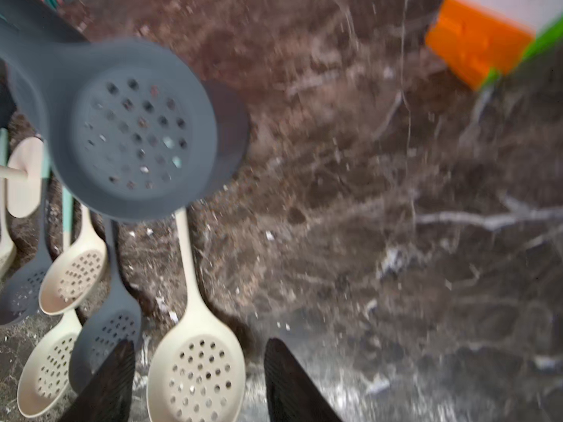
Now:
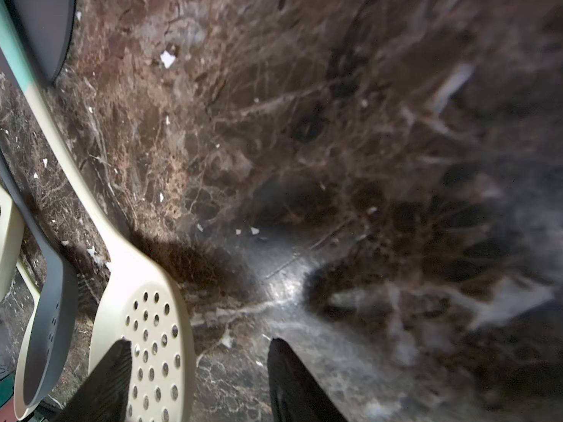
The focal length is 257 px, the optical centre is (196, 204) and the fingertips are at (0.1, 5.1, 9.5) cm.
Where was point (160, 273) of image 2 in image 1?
[226, 331]
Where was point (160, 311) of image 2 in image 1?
[215, 354]
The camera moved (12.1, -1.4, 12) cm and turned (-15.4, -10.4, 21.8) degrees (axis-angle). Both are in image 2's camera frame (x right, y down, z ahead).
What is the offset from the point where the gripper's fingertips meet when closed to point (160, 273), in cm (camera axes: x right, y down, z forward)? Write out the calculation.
Match in image 1: (226, 331)
Lens distortion: small
With the camera's turn undone = (226, 331) rotated by (15.4, 10.4, -21.8) degrees = (301, 231)
Parallax in x = 301 - 160 = 141 px
Pixels from centre = 301 - 196 = 105 px
Depth = (focal length × move right - pixels from centre × move ahead) / parallax = (257 × 12.1 - 105 × 12) / 141 = (3109.7 - 1260) / 141 = 1849.7 / 141 = 13.1 cm
Right of the camera ≈ -1.9 cm
Down from the camera ≈ 3.3 cm
Offset = (right, down, depth) - fingertips = (-1.9, 3.3, 13.1) - (0.1, 5.1, 9.5) = (-2.0, -1.8, 3.6) cm
Between the fingers? no
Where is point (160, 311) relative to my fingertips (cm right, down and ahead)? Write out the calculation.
Match in image 1: (215, 354)
Lens distortion: small
With the camera's turn undone = (215, 354) rotated by (15.4, 10.4, -21.8) degrees = (297, 254)
Parallax in x = 297 - 160 = 137 px
Pixels from centre = 297 - 196 = 101 px
Depth = (focal length × move right - pixels from centre × move ahead) / parallax = (257 × 12.1 - 101 × 12) / 137 = (3109.7 - 1212) / 137 = 1897.7 / 137 = 13.9 cm
Right of the camera ≈ -2.0 cm
Down from the camera ≈ 5.4 cm
Offset = (right, down, depth) - fingertips = (-2.0, 5.4, 13.9) - (0.1, 5.1, 9.5) = (-2.1, 0.3, 4.4) cm
Between the fingers? no
